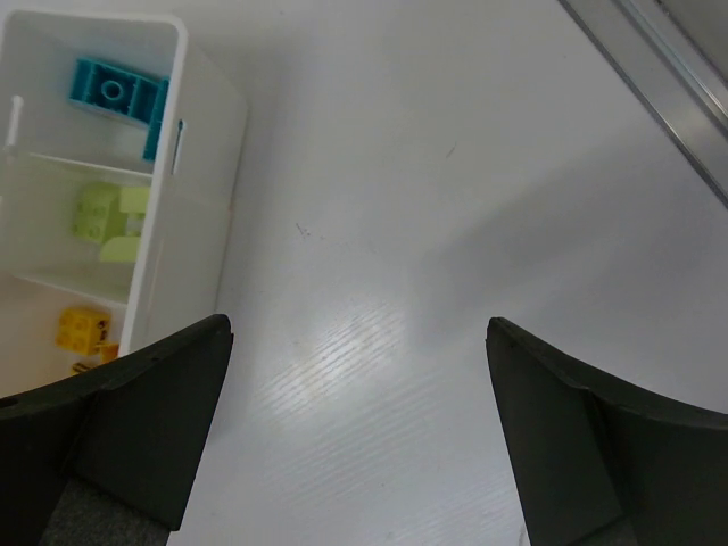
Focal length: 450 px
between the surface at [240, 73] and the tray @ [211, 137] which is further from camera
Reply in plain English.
Of the surface at [240, 73] and the tray @ [211, 137], the one farther from the camera is the surface at [240, 73].
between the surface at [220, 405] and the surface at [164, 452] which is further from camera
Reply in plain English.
Of the surface at [220, 405] and the surface at [164, 452], the one farther from the camera is the surface at [220, 405].
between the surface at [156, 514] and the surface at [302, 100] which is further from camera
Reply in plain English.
Of the surface at [156, 514] and the surface at [302, 100], the one farther from the camera is the surface at [302, 100].
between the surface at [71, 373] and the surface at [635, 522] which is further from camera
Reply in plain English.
Of the surface at [71, 373] and the surface at [635, 522], the one farther from the camera is the surface at [71, 373].
